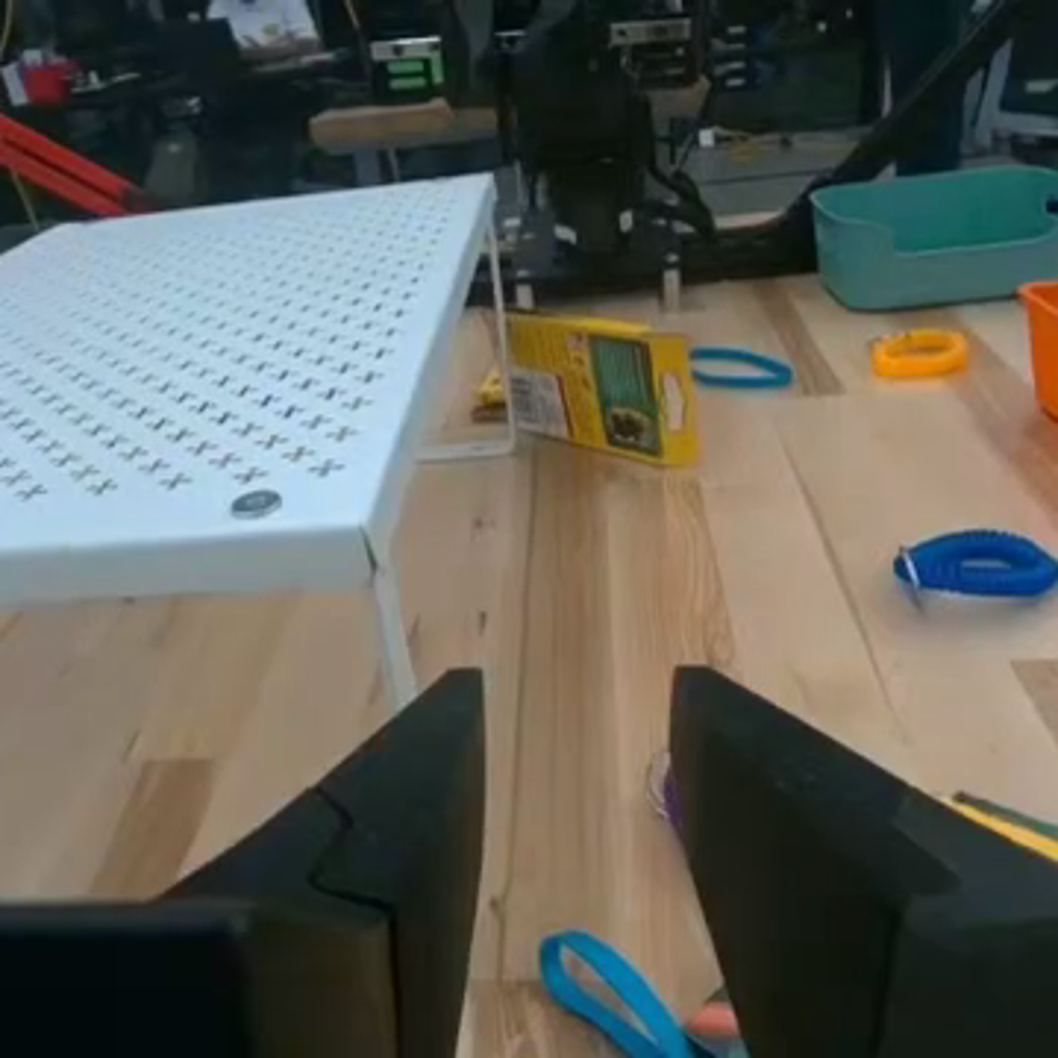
- If you measured from the camera, would the teal bin or the yellow-green crayon box be closer? Answer in a sentence.
- Out of the teal bin and the yellow-green crayon box, closest to the camera is the yellow-green crayon box.
- Quick one: is the yellow-green crayon box under 2 inches wide? (yes/no)
- No.
